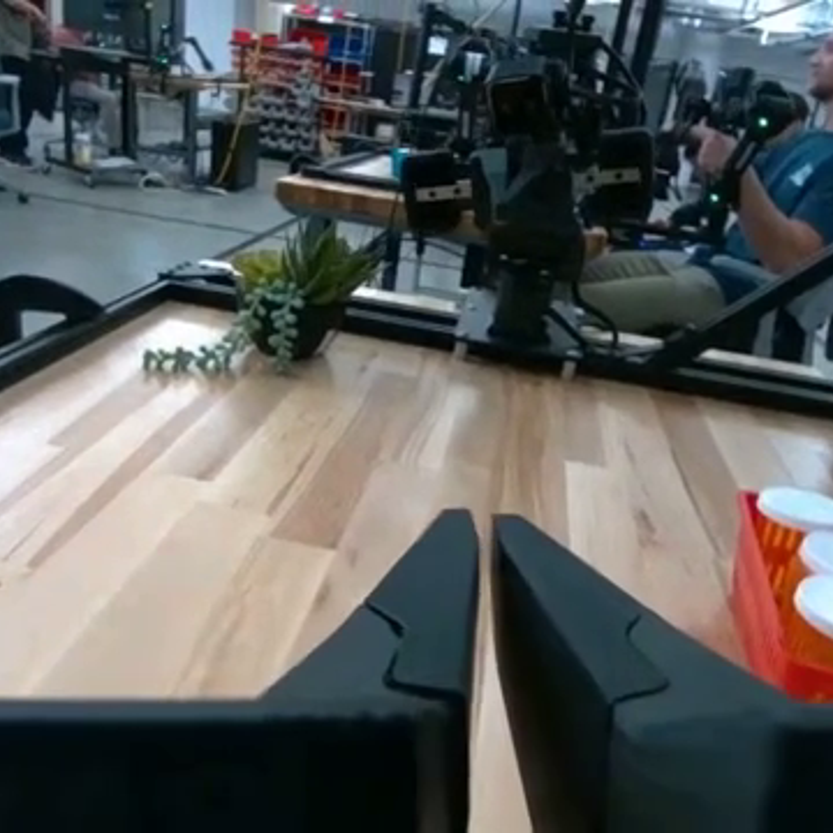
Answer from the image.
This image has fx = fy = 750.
Operator: In the wrist camera image, what side-to-side and up-down translation aligns the tool tip with the red basket at (815, 683)?
Robot: right by 15.1cm, then down by 14.9cm
Operator: In this picture, how far from the camera is the red basket at (815, 683)?
Robot: 30.4cm
